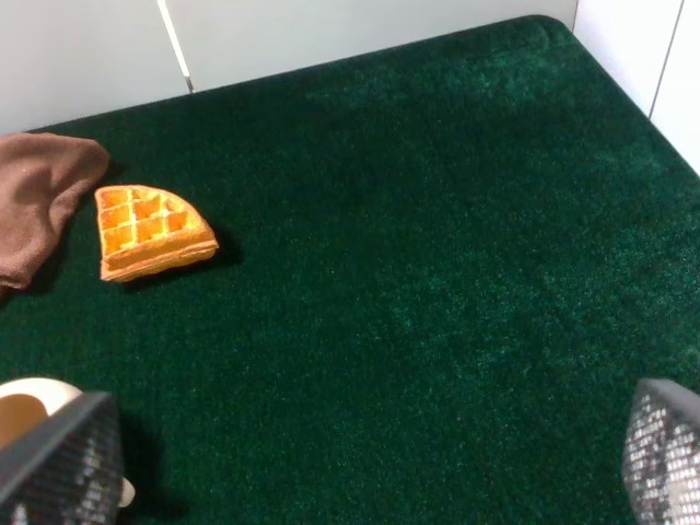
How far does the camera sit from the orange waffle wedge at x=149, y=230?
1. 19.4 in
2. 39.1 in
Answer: 1
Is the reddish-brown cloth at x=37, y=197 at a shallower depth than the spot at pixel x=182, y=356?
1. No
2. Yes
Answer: 1
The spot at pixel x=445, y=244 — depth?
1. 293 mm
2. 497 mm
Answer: 2
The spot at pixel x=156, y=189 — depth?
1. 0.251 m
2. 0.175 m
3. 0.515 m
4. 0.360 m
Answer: 3
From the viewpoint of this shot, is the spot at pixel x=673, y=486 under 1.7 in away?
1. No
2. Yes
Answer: 1
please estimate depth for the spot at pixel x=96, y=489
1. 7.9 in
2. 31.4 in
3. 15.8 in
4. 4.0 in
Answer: 4
